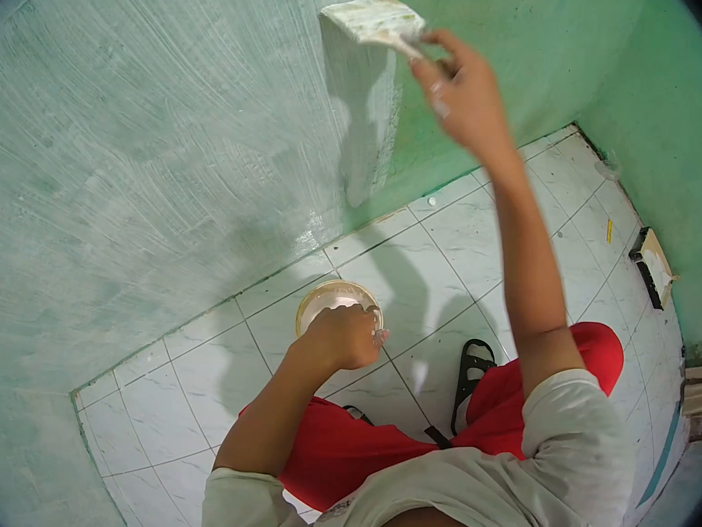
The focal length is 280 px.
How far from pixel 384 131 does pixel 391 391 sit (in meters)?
0.617

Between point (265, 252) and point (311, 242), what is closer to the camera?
point (265, 252)

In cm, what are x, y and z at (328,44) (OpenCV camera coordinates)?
(-2.5, -27.1, 26.9)

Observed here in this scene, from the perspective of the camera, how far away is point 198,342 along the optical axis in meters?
0.729

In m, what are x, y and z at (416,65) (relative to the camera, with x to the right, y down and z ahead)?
(0.062, -0.182, 0.206)

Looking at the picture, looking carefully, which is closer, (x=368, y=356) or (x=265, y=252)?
(x=368, y=356)

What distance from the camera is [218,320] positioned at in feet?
2.455

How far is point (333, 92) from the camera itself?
350mm

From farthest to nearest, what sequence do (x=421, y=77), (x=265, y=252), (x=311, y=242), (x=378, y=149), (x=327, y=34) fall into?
(x=311, y=242)
(x=265, y=252)
(x=378, y=149)
(x=327, y=34)
(x=421, y=77)

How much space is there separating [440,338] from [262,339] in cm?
49.2

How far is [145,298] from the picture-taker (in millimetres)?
504

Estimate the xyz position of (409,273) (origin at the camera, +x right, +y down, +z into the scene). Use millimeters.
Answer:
(168, 29, 787)

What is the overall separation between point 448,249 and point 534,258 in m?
0.584

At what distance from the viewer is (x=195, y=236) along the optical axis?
453 millimetres

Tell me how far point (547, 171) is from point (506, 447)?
1073 mm

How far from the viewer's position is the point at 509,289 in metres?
0.291

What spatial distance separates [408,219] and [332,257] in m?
0.261

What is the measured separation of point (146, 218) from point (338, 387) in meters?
0.590

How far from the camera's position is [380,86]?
379 millimetres

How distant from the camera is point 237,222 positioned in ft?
1.632

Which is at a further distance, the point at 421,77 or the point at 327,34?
the point at 327,34

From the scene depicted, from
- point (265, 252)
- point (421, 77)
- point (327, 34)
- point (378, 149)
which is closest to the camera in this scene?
point (421, 77)

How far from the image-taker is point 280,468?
280mm
